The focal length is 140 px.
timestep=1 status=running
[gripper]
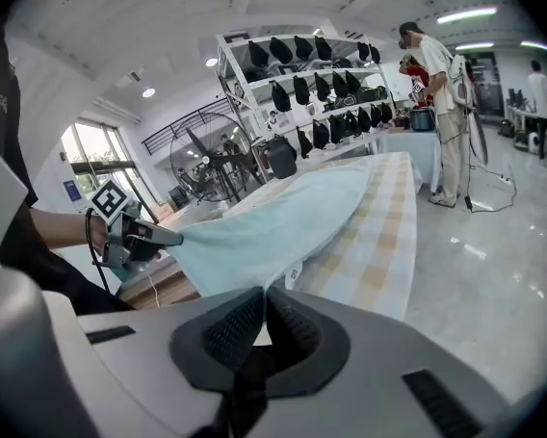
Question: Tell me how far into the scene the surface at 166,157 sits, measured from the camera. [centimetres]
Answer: 501.9

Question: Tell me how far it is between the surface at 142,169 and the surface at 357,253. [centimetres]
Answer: 688.2

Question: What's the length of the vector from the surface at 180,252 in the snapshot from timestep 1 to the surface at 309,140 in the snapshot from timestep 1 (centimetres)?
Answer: 138.0

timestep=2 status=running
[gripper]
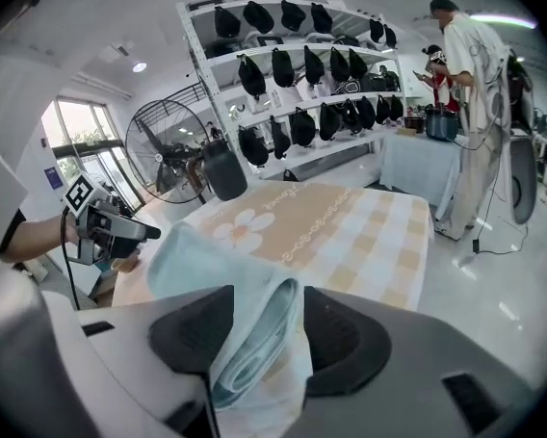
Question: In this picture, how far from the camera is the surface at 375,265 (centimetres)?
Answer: 18.0

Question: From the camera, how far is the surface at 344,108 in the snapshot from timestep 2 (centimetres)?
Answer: 90.2

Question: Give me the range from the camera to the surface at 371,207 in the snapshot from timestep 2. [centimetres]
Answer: 27.1

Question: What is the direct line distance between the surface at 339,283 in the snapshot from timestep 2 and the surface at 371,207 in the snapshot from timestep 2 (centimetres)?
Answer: 18.3

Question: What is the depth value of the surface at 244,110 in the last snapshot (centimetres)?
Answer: 78.3

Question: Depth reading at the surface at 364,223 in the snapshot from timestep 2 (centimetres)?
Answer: 24.6

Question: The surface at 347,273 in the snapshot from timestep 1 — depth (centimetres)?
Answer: 19.9

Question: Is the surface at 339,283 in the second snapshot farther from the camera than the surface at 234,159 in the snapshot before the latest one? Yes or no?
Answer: no

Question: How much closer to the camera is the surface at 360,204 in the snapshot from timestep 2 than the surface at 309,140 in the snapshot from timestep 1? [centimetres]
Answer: 94.6

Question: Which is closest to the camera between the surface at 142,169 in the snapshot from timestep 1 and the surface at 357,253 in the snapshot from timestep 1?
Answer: surface at 357,253 in the snapshot from timestep 1

